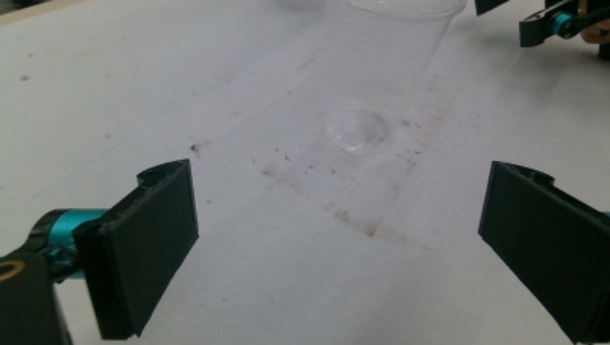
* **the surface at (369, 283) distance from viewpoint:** 158 millimetres
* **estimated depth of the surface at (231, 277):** 155 millimetres
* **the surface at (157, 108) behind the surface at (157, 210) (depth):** 155 millimetres
